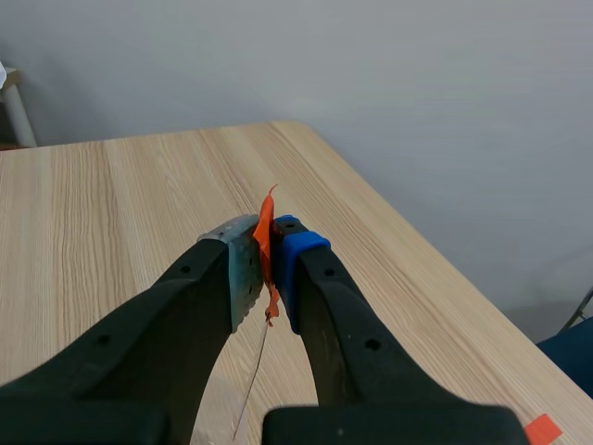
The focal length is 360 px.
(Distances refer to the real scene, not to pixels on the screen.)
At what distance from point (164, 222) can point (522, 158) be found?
728 millimetres

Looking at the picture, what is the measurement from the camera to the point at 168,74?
750mm

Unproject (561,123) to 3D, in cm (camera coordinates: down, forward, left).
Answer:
(-19.2, 71.1, -51.5)

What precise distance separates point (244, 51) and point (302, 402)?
25.08 inches

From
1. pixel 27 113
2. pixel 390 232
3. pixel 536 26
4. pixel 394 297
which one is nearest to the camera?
pixel 394 297

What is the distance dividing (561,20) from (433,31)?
206 millimetres

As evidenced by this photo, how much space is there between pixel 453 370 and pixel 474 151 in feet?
1.767

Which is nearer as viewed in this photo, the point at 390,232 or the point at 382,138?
the point at 390,232

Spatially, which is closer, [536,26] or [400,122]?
[536,26]

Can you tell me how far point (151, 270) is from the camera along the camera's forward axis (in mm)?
434

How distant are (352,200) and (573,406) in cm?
37.9

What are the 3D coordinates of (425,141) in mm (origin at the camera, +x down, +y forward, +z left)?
(-170, 777, -265)

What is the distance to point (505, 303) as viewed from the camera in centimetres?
106.3

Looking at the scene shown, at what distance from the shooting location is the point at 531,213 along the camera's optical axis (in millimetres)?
855

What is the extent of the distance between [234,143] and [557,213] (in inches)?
29.86

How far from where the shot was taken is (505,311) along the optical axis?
3.576 feet

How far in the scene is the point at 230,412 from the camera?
1.067 ft

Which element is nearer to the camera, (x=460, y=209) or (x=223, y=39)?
(x=223, y=39)

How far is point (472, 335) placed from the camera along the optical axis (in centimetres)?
42.6

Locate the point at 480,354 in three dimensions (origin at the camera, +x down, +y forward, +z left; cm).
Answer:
(15.2, 40.6, -20.1)

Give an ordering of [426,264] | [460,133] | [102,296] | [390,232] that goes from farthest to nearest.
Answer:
[460,133], [390,232], [426,264], [102,296]

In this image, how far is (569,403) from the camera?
0.374 metres

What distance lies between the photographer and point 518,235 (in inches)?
35.53
